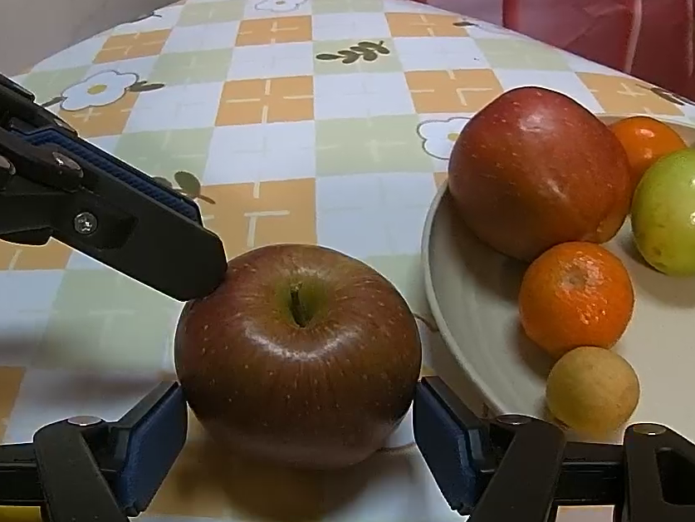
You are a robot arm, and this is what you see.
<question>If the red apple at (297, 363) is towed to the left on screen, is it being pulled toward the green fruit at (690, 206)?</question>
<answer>No</answer>
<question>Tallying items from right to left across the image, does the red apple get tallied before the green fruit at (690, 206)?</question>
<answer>No</answer>
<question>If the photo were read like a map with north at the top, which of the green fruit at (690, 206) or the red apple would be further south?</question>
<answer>The red apple</answer>
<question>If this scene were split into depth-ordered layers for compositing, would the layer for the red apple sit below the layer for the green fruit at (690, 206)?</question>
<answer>No</answer>
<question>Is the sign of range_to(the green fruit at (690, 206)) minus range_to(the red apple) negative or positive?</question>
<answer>Positive</answer>
